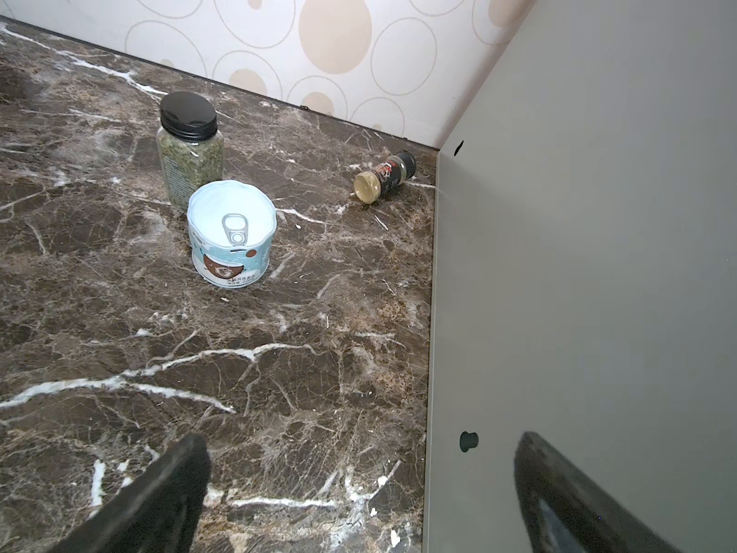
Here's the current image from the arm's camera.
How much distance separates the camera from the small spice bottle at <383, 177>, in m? 0.423 meters.
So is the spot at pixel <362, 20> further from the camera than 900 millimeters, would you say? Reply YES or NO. NO.
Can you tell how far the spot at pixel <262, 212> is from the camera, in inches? 11.3 inches.
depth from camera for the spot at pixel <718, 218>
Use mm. 146 millimeters.
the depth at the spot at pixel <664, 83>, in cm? 19.3 centimeters.
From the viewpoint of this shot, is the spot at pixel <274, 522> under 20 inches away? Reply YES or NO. YES.
